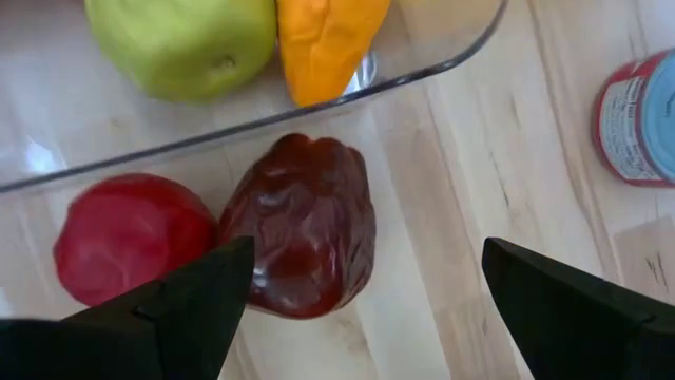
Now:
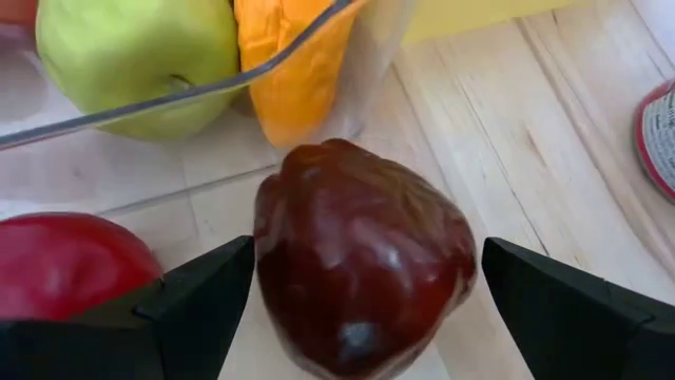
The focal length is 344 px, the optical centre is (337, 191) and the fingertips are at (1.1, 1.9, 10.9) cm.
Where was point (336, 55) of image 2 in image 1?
[367, 42]
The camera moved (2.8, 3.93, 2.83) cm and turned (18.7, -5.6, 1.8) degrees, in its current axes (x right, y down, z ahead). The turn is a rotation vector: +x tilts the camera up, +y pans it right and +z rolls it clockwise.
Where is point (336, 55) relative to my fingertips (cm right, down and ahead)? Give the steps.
In image 1: (367, 42)
Lens distortion: small
Without the rotation = (367, 42) rotated by (-18.7, 5.6, -1.8) degrees = (395, 160)
Shift in y = 160 - 55 = 105 px
Pixels from centre = 160 - 191 = -31 px
Depth = (focal length * move down - pixels from centre * move ahead) / shift = (344 * 3.93 - (-31) * 2.83) / 105 = (1351.92 - (-87.73)) / 105 = 1439.65 / 105 = 13.7 cm
Right of the camera = (x - centre x) * depth / focal length = (336 - 337) * 13.7 / 344 = 0.0 cm
Down from the camera = (y - centre y) * depth / focal length = (55 - 191) * 13.7 / 344 = -5.4 cm
Offset = (right, down, depth) - fingertips = (0.0, -5.4, 13.7) - (1.1, 1.9, 10.9) = (-1.1, -7.3, 2.8) cm
Between the fingers? no
